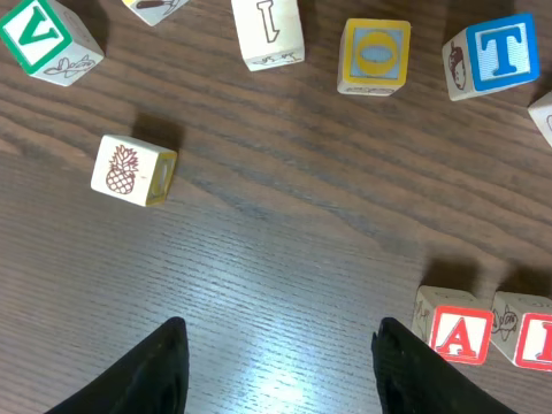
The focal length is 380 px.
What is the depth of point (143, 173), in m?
0.188
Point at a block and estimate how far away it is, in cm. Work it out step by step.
Pixel: (51, 44)
Endpoints: (20, 63), (79, 18)
Span in pixels = sqrt((79 - 20)^2 + (63 - 18)^2) = 74 px
True span ≈ 3.8 cm
Depth = focal length * true span / span in pixels = 380 * 3.8 / 74 = 19.5 cm
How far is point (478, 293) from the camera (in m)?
0.216
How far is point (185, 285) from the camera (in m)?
0.227
